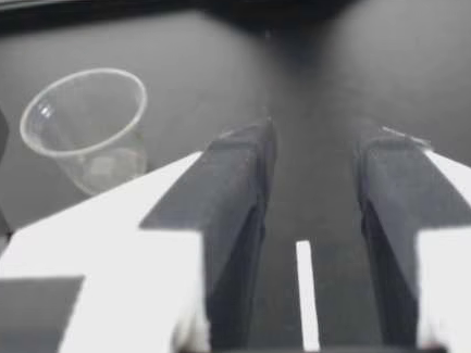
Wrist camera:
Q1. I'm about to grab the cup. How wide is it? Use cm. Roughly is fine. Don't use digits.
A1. nine centimetres

